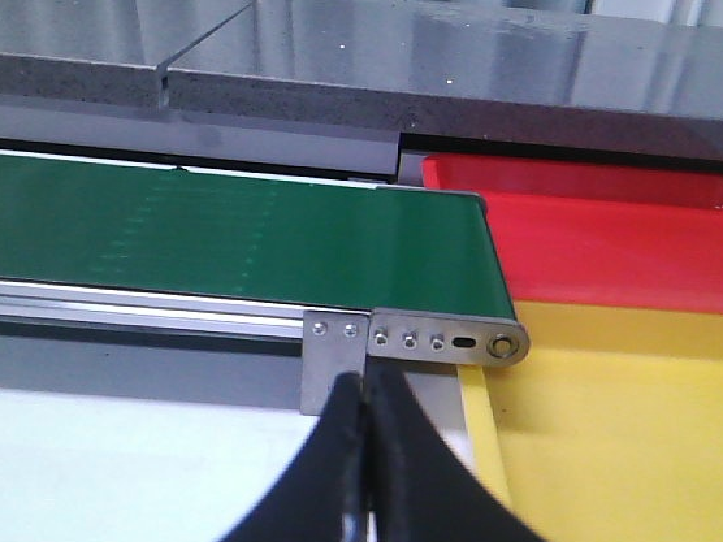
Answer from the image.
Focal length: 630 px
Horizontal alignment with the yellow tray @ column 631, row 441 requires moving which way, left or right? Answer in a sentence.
The yellow tray @ column 631, row 441 is positioned to the gripper's right.

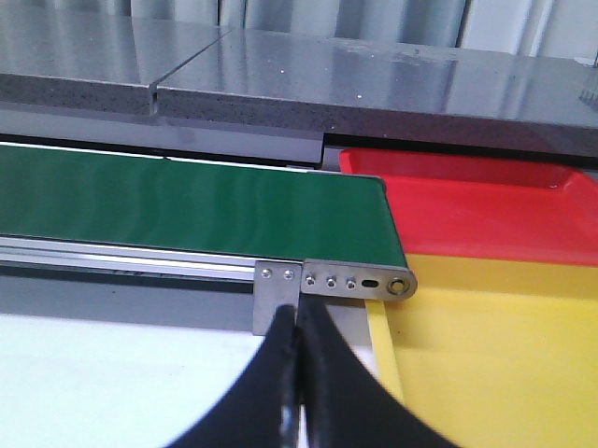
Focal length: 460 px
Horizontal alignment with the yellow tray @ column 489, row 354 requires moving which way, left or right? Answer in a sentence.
The yellow tray @ column 489, row 354 is positioned to the gripper's right.

